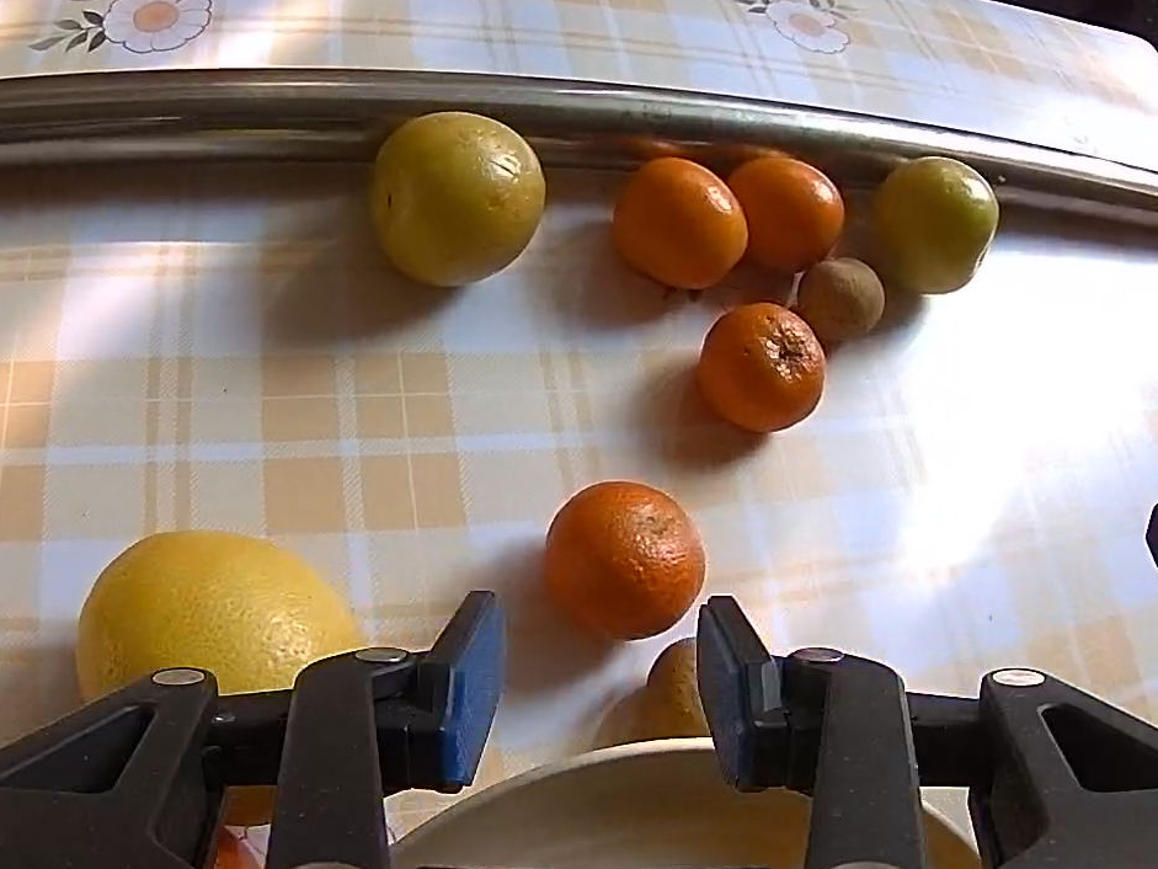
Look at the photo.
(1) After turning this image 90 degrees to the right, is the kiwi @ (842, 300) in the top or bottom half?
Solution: bottom
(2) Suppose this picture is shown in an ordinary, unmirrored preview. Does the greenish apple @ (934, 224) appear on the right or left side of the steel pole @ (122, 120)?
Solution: right
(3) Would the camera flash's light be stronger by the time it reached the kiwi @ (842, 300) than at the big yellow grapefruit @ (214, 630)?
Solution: no
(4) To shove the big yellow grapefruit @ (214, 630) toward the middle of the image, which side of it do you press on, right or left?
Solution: left
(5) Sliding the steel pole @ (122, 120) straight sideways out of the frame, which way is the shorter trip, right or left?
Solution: left
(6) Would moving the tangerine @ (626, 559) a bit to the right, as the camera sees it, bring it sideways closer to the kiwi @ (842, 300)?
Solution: yes
